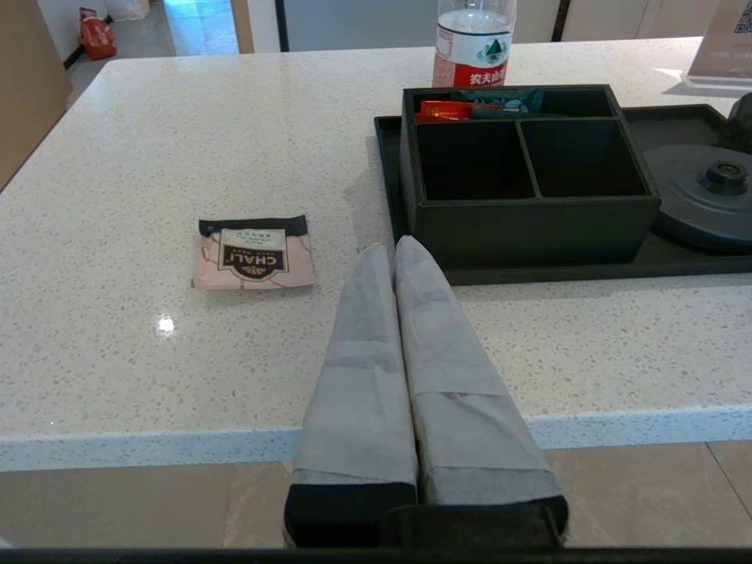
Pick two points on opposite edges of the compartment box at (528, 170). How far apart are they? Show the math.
Physical size ≈ 11.1 cm
Opposite edges: (528, 119), (530, 264)
Apparent size = √((530 - 528)² + (264 - 119)²) = 145 px
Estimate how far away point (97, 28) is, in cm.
327.3
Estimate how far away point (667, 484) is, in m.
1.122
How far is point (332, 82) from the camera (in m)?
0.644
